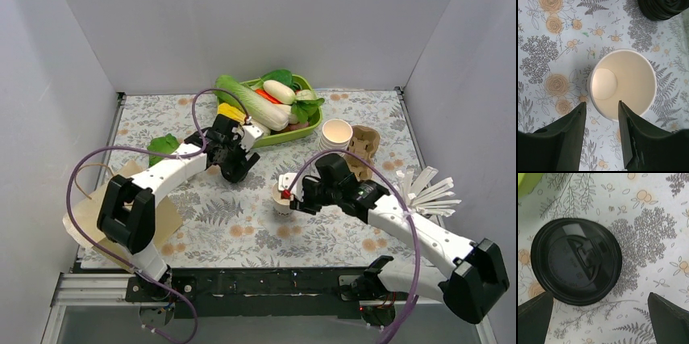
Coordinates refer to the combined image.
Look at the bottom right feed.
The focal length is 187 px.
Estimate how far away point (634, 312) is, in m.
0.248
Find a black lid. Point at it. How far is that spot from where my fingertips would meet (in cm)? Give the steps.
Where the fingertips would meet: at (600, 297), depth ≈ 14.9 cm
Black lid: at (576, 261), depth ≈ 19.8 cm
Ahead = object depth - fingertip depth = 19.8 - 14.9 = 4.9 cm
Right of the fingertips ≈ -2.6 cm
Down from the fingertips ≈ -3.2 cm
Distance = sqrt(ahead^2 + right^2 + down^2) = sqrt(4.9^2 + (-2.6)^2 + (-3.2)^2) = 6.4 cm
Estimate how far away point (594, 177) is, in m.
0.209
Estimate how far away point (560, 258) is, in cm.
20.2
